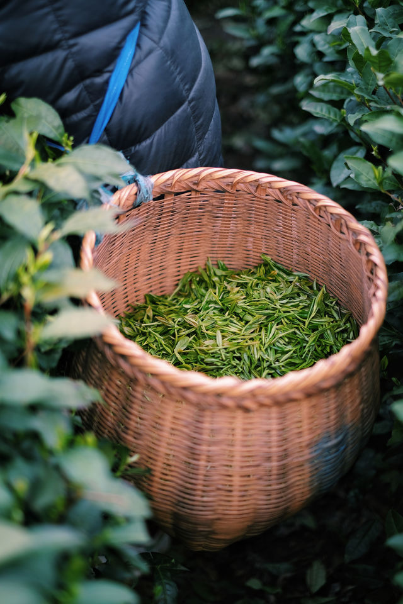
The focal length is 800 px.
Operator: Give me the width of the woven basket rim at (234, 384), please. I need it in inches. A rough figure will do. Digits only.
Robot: 10
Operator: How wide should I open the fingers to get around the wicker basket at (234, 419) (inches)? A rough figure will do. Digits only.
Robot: 10
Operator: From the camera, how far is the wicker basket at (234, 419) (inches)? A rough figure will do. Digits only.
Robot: 26
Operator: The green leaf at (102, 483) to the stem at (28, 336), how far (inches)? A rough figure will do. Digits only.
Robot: 5
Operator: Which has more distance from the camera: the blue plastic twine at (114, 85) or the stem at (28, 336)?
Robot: blue plastic twine
